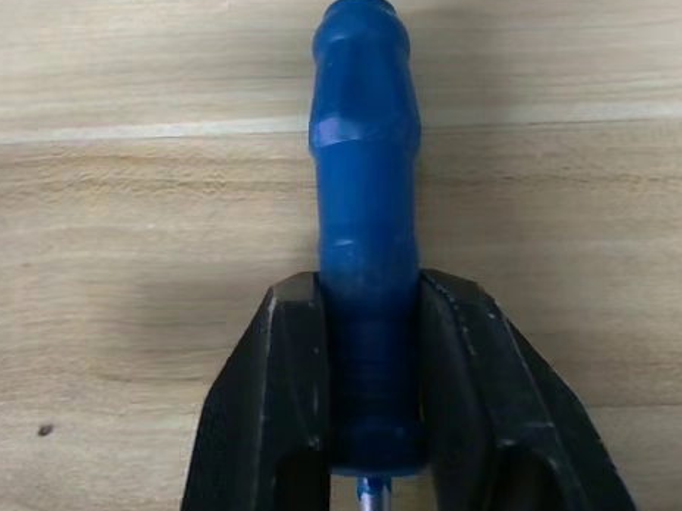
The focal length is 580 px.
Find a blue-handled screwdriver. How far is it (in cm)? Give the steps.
Location: (365, 254)
Edges: (321, 285), (417, 284)
Size in the image = √((417 - 321)² + (285 - 284)²) = 96 px
Physical size ≈ 1.5 cm
Depth = focal length × physical size / size in the image = 580 × 1.5 / 96 = 9.1 cm
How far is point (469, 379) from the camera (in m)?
0.069
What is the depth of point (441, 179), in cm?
11.9
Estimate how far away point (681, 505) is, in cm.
9.5
